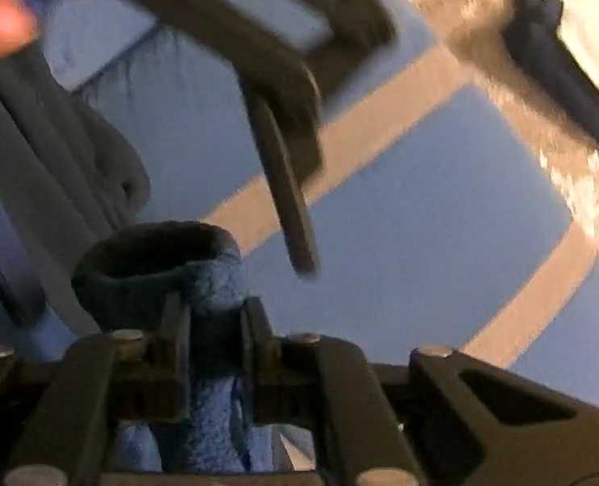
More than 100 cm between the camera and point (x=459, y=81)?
no
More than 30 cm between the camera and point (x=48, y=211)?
yes
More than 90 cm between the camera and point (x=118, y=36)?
no
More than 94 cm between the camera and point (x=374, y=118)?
no
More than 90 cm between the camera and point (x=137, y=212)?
no
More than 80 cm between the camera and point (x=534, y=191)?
no
